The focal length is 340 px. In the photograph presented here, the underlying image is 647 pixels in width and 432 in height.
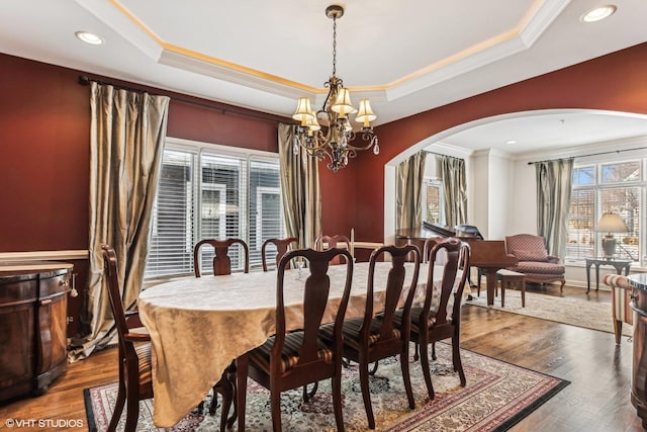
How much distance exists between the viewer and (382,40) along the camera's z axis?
9.71 feet

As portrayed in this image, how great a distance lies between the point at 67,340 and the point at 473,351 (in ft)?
11.8

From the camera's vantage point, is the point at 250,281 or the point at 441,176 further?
the point at 441,176

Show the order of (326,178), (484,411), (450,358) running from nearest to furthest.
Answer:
1. (484,411)
2. (450,358)
3. (326,178)

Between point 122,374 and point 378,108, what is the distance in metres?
3.76

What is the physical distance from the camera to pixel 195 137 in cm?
396

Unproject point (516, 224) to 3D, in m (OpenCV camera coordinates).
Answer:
(4.32, 0.18, 7.73)

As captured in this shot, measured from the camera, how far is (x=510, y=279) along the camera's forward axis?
16.5 ft

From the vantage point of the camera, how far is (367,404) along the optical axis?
2037 mm

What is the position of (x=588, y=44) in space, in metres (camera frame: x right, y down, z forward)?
(2.10, -1.36, 2.73)

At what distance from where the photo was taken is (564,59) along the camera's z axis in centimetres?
299

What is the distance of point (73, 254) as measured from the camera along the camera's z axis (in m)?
3.21

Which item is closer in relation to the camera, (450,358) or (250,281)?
(250,281)

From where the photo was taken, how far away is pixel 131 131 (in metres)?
3.40

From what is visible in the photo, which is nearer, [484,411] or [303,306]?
[303,306]

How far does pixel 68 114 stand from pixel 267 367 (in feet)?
10.00

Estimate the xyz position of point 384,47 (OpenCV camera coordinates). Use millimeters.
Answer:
(543, -1499, 3062)

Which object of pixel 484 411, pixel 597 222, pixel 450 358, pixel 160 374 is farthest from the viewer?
pixel 597 222

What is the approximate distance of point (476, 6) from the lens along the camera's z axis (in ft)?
8.10

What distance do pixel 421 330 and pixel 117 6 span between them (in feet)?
10.4

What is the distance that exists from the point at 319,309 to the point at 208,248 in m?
2.63

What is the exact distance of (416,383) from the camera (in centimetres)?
260

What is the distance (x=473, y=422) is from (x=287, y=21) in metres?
3.06
